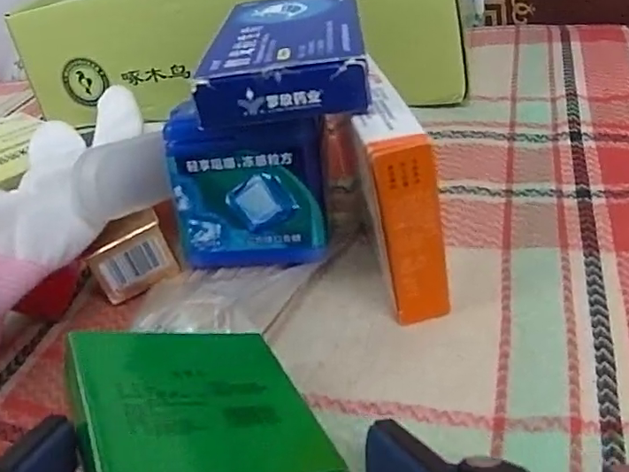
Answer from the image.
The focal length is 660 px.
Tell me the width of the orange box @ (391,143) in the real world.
2 centimeters
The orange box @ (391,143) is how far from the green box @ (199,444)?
10 centimeters
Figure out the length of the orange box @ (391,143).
9 centimeters
